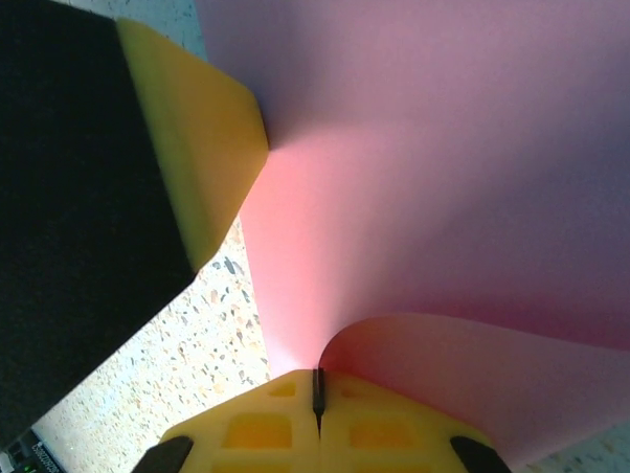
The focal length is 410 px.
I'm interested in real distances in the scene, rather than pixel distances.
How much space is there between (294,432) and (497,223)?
0.046m

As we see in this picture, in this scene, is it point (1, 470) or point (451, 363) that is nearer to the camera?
point (451, 363)

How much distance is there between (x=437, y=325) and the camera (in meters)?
0.076

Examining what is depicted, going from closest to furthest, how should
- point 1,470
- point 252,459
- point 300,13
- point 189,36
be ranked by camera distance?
1. point 252,459
2. point 300,13
3. point 189,36
4. point 1,470

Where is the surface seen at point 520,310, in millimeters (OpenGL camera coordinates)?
(34, -12, -67)

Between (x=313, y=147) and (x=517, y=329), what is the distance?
51mm

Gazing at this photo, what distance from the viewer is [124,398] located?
0.197 m

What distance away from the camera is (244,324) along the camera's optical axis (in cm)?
11.6

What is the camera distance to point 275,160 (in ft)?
0.301

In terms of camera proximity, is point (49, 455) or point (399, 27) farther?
point (49, 455)

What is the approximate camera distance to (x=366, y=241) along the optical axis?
82mm

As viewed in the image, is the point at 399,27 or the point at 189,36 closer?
the point at 399,27

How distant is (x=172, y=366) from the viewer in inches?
6.04

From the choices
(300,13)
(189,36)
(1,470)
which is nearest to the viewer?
(300,13)

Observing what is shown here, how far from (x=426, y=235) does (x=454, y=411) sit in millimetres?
34

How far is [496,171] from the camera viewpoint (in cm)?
6.3

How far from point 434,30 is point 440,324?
0.050 meters

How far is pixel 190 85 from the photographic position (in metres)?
0.061

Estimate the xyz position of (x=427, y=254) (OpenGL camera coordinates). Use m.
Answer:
(0.020, -0.003, -0.074)

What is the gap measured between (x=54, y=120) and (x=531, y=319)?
0.073 m

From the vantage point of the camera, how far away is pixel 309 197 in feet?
0.290

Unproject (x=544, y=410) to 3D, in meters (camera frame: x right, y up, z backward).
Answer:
(0.038, -0.029, -0.067)
